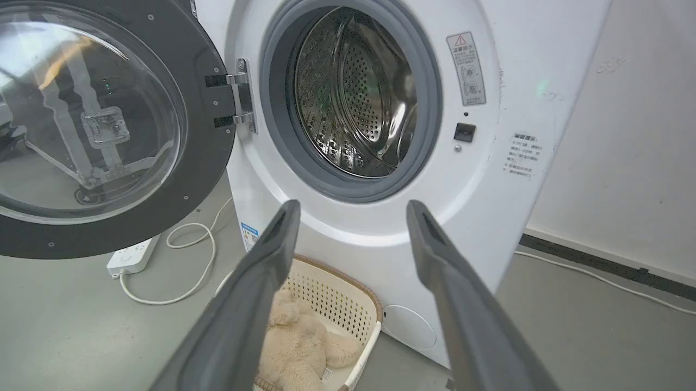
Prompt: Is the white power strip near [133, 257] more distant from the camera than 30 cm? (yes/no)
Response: yes

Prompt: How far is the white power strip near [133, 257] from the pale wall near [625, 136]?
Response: Roughly 134.8 cm in a straight line.

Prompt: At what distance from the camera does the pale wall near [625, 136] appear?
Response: Roughly 61.6 cm from the viewpoint.

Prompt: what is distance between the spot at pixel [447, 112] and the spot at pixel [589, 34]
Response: About 14.6 cm apart.

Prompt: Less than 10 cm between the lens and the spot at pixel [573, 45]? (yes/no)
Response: no

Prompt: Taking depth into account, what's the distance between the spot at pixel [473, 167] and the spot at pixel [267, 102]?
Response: Roughly 37.6 cm.

